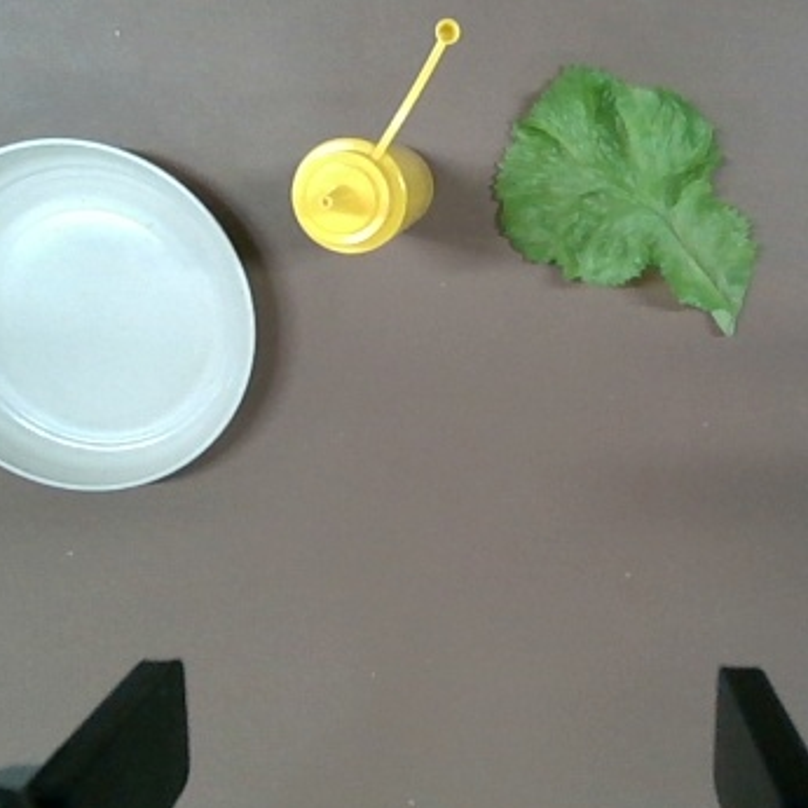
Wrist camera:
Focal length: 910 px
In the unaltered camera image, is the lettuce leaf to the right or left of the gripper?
right
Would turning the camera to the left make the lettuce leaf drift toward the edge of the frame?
yes
